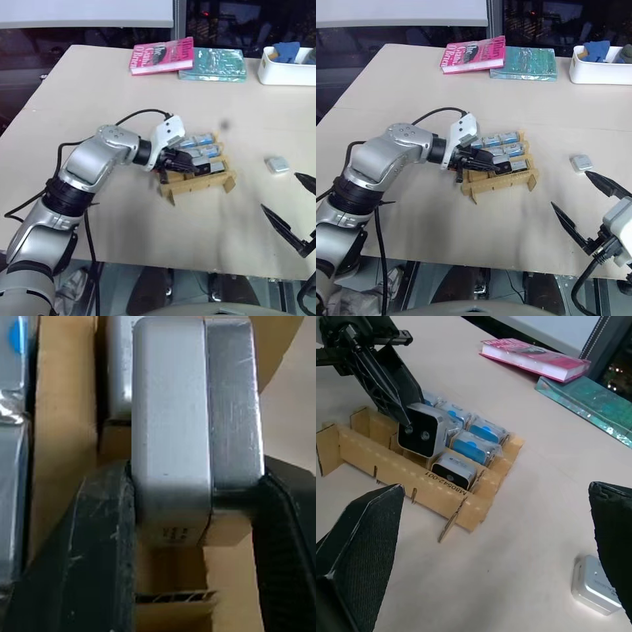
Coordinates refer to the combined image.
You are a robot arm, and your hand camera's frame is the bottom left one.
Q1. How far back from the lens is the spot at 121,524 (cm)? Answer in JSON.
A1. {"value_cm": 7.3}

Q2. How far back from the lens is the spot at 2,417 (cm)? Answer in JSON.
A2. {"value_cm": 12.3}

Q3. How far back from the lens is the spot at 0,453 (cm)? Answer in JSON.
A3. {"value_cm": 11.9}

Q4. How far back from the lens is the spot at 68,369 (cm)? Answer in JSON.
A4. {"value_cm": 14.4}

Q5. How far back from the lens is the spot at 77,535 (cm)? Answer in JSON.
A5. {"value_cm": 7.1}

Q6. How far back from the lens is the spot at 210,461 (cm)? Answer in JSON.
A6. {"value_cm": 9.0}

